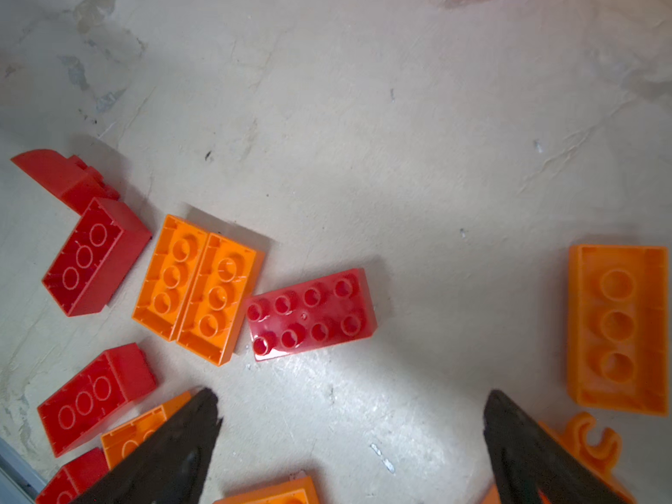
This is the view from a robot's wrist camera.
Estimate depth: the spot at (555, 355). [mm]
133 millimeters
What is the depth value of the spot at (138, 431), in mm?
175 millimeters
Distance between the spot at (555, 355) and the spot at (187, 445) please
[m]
0.153 meters
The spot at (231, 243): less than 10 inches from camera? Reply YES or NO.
YES
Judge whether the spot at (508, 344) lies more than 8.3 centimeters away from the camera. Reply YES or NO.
YES
